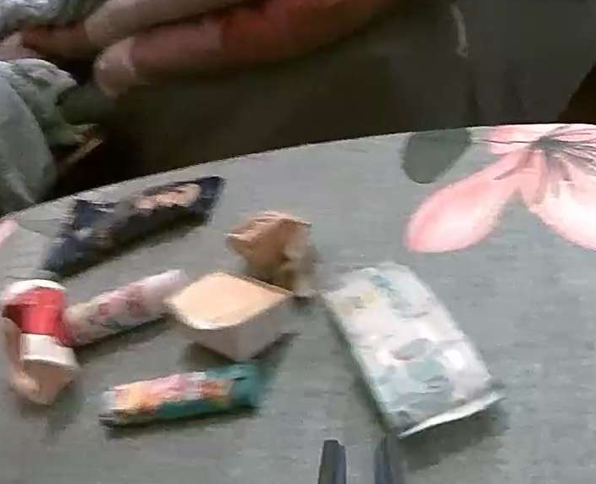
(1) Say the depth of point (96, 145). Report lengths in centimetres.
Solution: 87.8 cm
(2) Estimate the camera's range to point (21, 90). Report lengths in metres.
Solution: 0.754 m
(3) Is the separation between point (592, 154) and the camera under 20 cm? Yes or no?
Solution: no
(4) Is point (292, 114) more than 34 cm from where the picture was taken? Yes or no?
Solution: yes
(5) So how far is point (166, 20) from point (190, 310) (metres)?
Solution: 0.609 m
